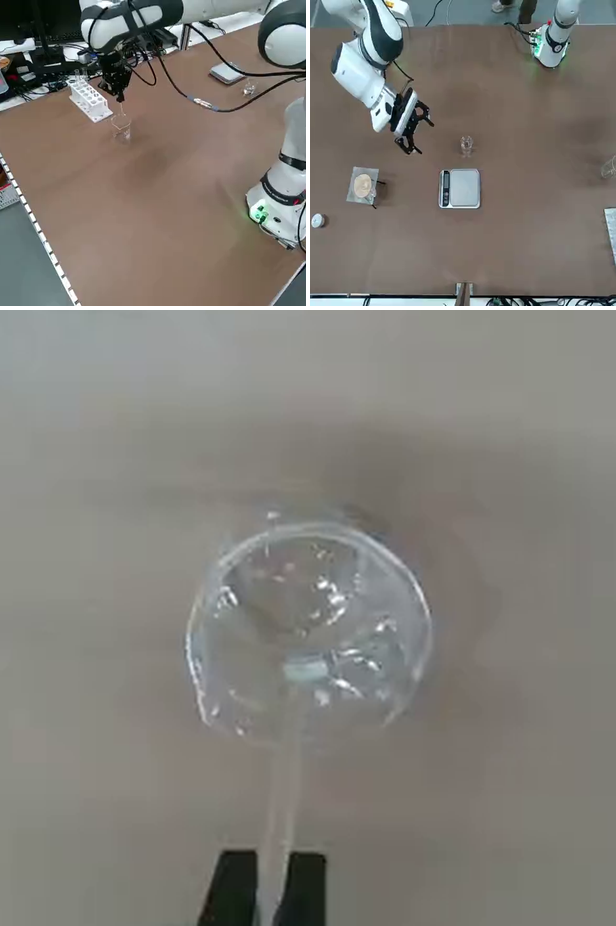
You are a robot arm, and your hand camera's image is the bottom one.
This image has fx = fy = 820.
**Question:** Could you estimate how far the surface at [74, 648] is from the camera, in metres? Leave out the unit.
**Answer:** 0.360

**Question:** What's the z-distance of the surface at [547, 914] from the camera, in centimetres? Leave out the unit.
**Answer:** 41.5

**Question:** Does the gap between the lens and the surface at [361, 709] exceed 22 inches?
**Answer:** No

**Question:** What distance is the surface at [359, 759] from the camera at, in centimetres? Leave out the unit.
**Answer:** 38.3

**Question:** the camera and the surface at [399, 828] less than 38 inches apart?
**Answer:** Yes

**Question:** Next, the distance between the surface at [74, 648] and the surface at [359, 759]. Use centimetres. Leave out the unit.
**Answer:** 14.0

